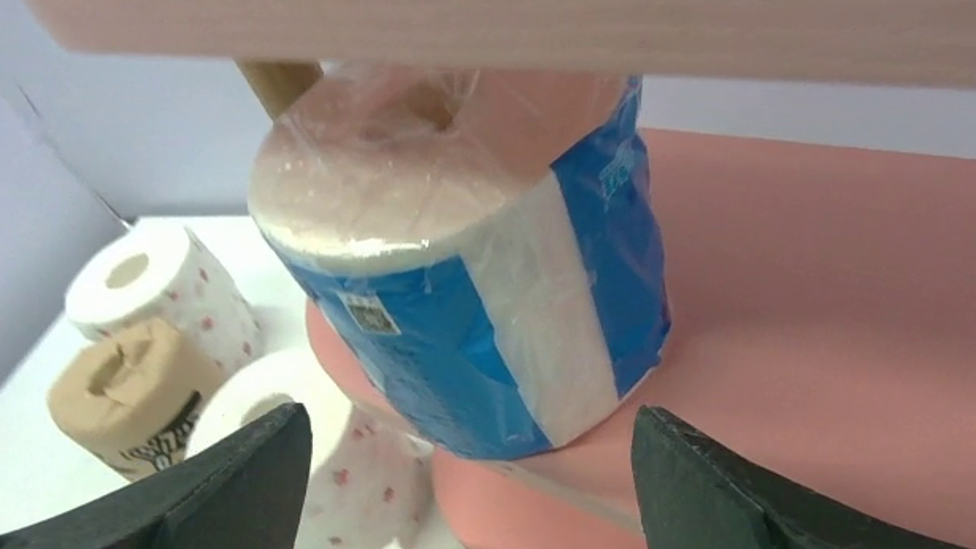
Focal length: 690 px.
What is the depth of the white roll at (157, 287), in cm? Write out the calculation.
Real size ≈ 13.8 cm
Edges: (82, 269), (251, 311)
Size in the image = √((251 − 82)² + (311 − 269)²) = 174 px
Distance = focal length × real size ÷ size in the image = 690 × 13.8 ÷ 174 = 54.7 cm
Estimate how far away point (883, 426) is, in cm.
19.9
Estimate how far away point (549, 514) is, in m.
0.40
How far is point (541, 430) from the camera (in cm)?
21.3
